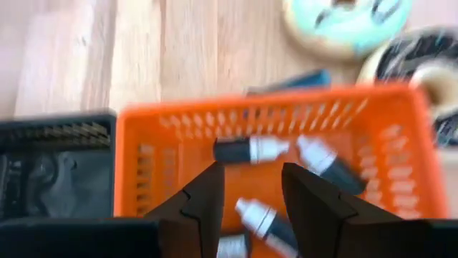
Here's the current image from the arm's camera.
Operator: Which way could the pale glazed donut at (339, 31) slide in the image and risk hitting the white cap at (268, 147), left or right?
Robot: left
Operator: Suppose the white cap at (268, 147) is dragged straight away from the pale glazed donut. Which way does it move in the camera's view, left or right?
Robot: left
Operator: If the image is covered over from the bottom upward, is the white cap at (268, 147) hidden before the pale glazed donut?
Robot: yes
Operator: Pushing the black basket at (44, 139) leftward: does that bring it nearer the image centre?
Robot: no
Operator: On a centred gripper, which side is a bumper pad against the black basket at (44, 139) least needed, right or left?
Robot: right
